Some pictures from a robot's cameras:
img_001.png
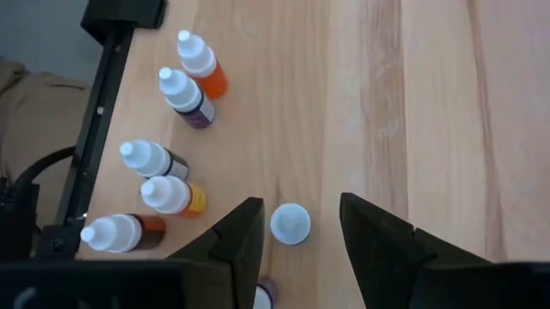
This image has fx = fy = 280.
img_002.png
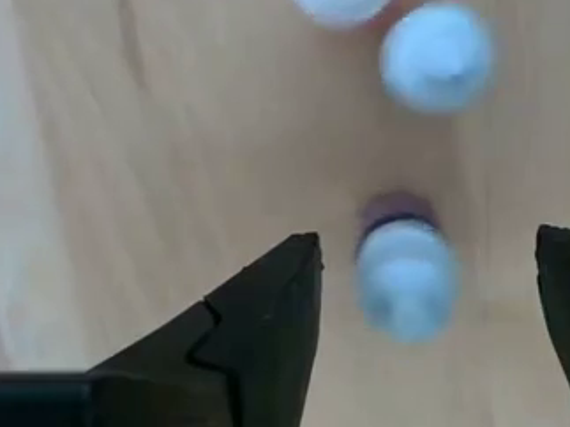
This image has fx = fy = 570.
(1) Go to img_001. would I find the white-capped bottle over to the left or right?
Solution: left
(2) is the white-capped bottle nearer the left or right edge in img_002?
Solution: right
